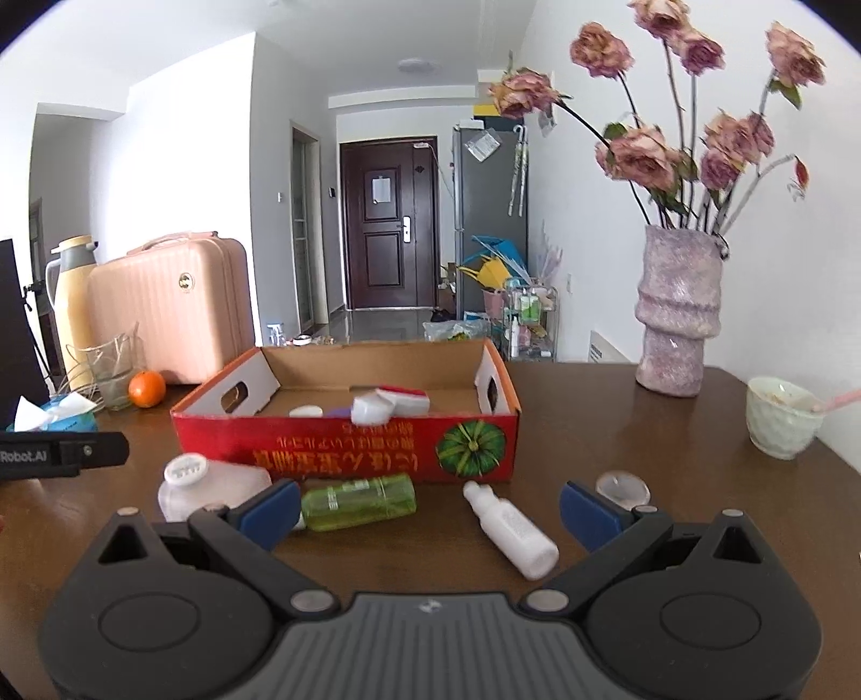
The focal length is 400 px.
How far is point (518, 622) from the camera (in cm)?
5.1
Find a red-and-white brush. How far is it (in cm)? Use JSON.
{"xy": [411, 403], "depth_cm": 36.9}
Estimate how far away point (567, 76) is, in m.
1.395
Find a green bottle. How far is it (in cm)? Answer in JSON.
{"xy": [357, 502], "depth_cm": 28.9}
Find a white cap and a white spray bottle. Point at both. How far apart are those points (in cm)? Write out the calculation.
White cap: pixel (186, 468), depth: about 27.6 cm
White spray bottle: pixel (512, 530), depth: about 25.7 cm
Difference in the image plane: about 25.4 cm
Depth difference = 27.6 - 25.7 = 1.9 cm
Total distance = sqrt(difference in the image plane^2 + depth difference^2) = sqrt(25.4^2 + 1.9^2) = 25.5 cm
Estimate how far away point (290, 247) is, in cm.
328.7
